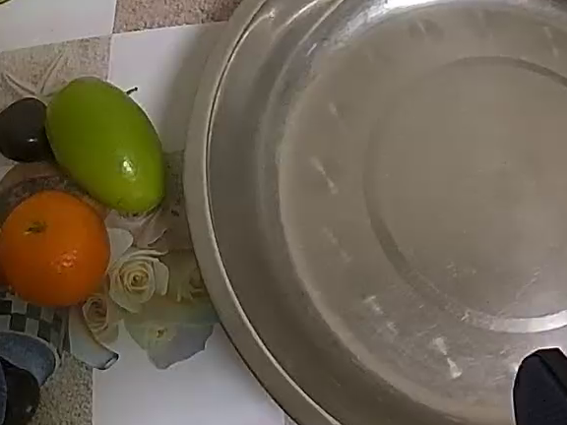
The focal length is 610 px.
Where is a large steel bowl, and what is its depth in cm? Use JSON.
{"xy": [468, 141], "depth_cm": 22.3}
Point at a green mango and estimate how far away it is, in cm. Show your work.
Location: (101, 137)
Edges: (75, 180), (143, 112)
Size in the image = √((143 - 75)² + (180 - 112)²) = 96 px
Actual size ≈ 3.4 cm
Depth = focal length × actual size / size in the image = 610 × 3.4 / 96 = 21.6 cm
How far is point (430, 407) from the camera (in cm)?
18.3
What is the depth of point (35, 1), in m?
0.277
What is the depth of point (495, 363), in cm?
18.8
